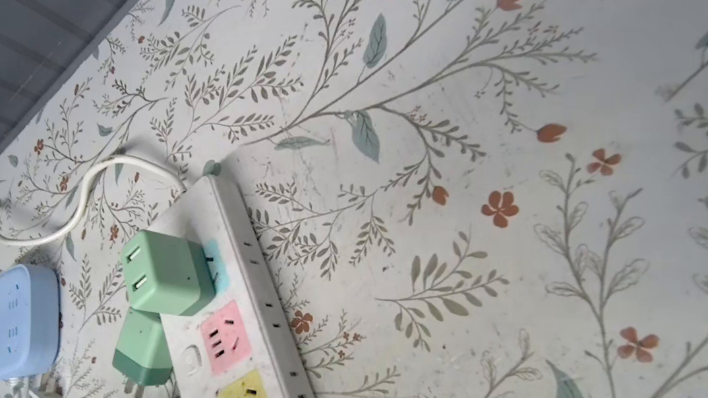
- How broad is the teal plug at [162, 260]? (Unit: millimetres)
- 51 mm
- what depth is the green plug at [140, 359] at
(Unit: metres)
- 0.315 m
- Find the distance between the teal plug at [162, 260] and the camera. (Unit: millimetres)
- 257 mm
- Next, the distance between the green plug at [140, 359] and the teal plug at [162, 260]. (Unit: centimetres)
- 9.4 cm
